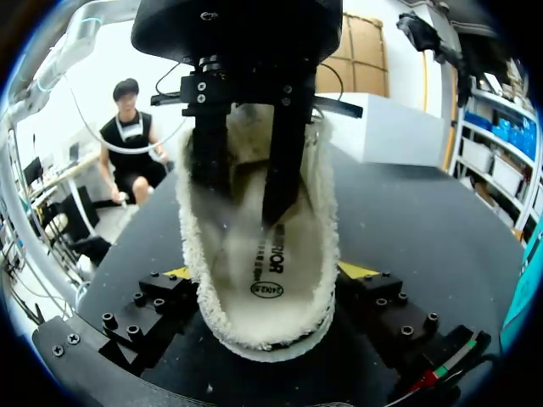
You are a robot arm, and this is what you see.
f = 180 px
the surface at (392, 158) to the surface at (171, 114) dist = 1665 mm.
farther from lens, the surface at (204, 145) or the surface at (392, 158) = The surface at (392, 158).
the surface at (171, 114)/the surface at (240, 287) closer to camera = The surface at (240, 287).
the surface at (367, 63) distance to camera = 1029 mm.
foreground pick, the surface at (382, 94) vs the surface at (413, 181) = The surface at (413, 181).
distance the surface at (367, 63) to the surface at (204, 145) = 1704 mm.
